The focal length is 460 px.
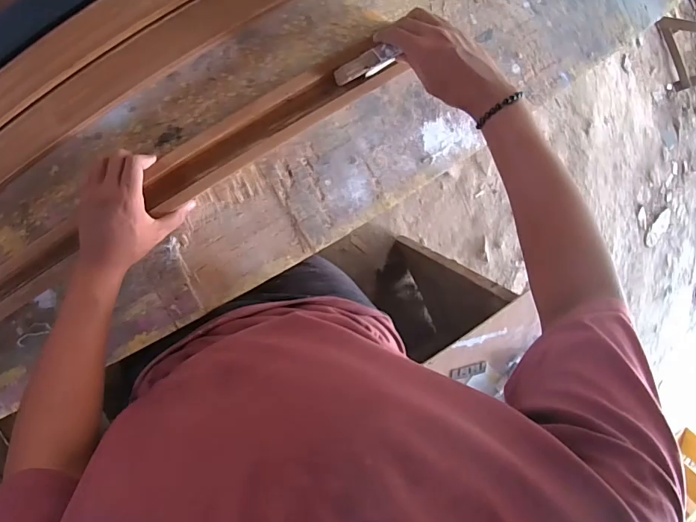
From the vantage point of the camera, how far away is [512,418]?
27.1cm

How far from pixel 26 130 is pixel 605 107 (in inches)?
77.92

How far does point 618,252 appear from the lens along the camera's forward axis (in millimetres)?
1844

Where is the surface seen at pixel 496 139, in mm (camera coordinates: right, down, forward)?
(164, -122, 463)

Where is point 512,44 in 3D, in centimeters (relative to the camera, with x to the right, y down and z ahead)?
(27.2, -31.6, 62.4)

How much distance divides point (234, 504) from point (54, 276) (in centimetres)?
45.4

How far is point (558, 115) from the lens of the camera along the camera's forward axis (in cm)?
156.3

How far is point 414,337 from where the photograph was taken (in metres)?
1.610

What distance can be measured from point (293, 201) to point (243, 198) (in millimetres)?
66

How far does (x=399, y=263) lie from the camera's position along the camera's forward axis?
5.156 ft

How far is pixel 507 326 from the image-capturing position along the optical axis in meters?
0.887

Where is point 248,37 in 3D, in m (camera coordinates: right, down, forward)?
(-0.117, -0.284, 0.525)

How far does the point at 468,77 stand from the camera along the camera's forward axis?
44.8cm

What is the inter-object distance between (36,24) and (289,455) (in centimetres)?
53.9

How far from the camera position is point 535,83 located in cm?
65.0

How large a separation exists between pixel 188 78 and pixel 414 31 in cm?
28.3

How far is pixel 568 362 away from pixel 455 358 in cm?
56.1

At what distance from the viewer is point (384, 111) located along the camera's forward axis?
1.954ft
